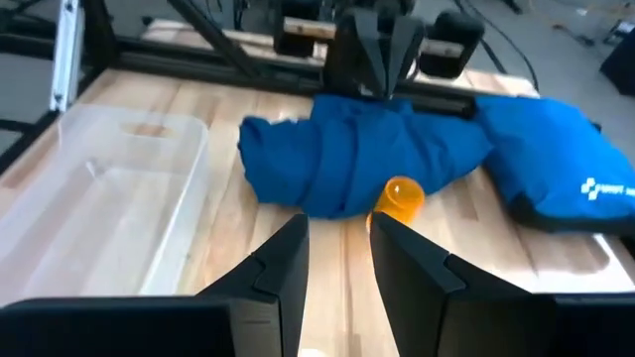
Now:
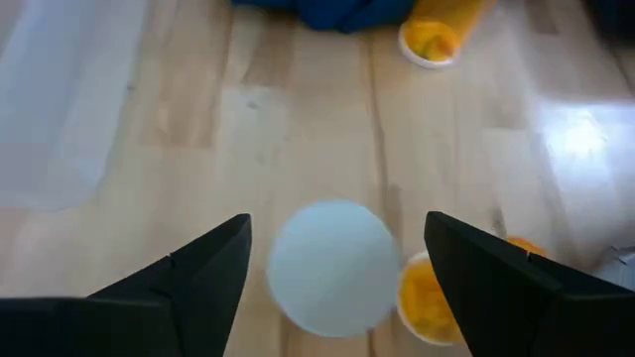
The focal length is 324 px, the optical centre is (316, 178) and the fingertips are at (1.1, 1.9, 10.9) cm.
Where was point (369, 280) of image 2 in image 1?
out of view
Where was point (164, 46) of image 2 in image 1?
[212, 226]
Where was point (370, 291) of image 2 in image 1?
out of view
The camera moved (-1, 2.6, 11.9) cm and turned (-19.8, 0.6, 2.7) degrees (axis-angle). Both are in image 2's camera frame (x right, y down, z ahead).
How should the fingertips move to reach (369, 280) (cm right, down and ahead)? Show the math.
In image 1: out of view, so can't triangulate
Depth ≈ 11.3 cm
Right of the camera = (x - centre x) * depth / focal length = (369 - 316) * 11.3 / 324 = 1.8 cm
Down from the camera = (y - centre y) * depth / focal length = (280 - 178) * 11.3 / 324 = 3.6 cm
From the fingertips = (right, down, depth) - fingertips = (1.8, 3.6, 11.3) - (1.1, 1.9, 10.9) = (0.7, 1.7, 0.4) cm
Between the fingers? maybe
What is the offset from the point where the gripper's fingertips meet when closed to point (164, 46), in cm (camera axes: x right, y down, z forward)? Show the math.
In image 1: (212, 226)
Lens distortion: small
Corrected for the turn = (212, 226) rotated by (19.8, -0.6, -2.7) degrees = (207, 118)
Shift in y = 118 - 46 = 72 px
Pixels from centre = 118 - 178 = -60 px
Depth = (focal length * move down - pixels from centre * move ahead) / shift = (324 * 2.6 - (-60) * 11.9) / 72 = (842.4 - (-714)) / 72 = 1556.4 / 72 = 21.6 cm
Right of the camera ≈ -10.3 cm
Down from the camera ≈ -9.0 cm
From the fingertips = (right, down, depth) - fingertips = (-10.3, -9.0, 21.6) - (1.1, 1.9, 10.9) = (-11.4, -10.9, 10.7) cm
Between the fingers? no
